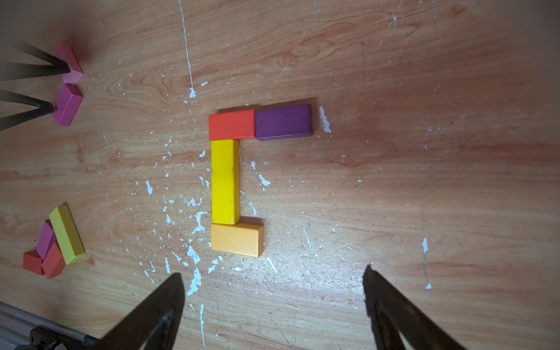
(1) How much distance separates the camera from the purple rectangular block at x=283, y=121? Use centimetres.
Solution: 20.3 centimetres from the camera.
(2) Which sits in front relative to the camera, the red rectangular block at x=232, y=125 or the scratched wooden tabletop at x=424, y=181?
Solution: Should be the scratched wooden tabletop.
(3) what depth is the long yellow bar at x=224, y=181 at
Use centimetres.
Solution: It's roughly 22.6 centimetres from the lens.
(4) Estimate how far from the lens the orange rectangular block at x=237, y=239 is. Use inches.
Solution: The camera is 8.6 inches from the orange rectangular block at x=237, y=239.
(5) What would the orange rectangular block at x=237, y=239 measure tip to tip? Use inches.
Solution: It's 2.5 inches long.
